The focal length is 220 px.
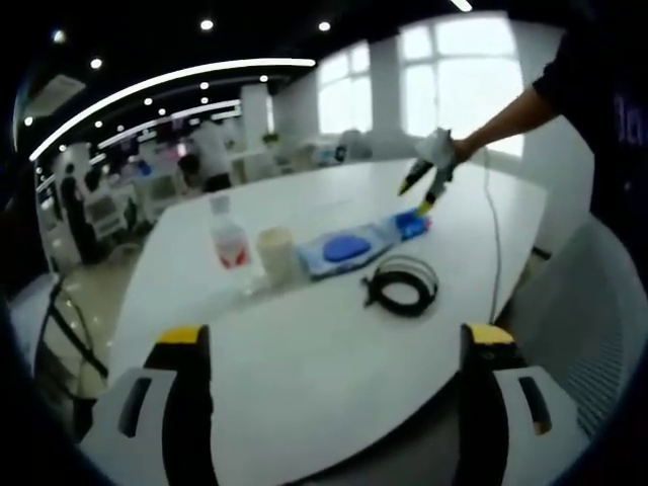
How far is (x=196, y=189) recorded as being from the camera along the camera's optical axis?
2242 mm

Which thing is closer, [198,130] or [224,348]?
[224,348]

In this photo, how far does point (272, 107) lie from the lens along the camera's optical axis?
18.482ft

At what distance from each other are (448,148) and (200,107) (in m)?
6.382

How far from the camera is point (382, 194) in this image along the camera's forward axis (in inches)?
31.50

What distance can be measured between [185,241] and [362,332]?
56.3 cm

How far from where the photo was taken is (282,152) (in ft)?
9.826

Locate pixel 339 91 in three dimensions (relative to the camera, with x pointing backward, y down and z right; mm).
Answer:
(-3483, -2823, 142)

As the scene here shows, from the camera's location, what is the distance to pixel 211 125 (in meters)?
2.099

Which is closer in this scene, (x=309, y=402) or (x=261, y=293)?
(x=309, y=402)

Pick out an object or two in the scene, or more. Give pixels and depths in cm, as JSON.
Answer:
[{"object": "white desk", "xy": [304, 334], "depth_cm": 27.7}]

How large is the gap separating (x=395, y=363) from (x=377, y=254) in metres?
0.245

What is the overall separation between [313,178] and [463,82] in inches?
90.80

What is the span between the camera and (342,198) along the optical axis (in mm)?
776

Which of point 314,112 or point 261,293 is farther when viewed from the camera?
point 314,112

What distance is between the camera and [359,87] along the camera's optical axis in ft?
10.060

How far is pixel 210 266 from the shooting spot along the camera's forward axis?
0.426 meters

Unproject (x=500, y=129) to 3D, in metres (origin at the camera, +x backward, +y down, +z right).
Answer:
(-0.290, -0.217, 0.338)
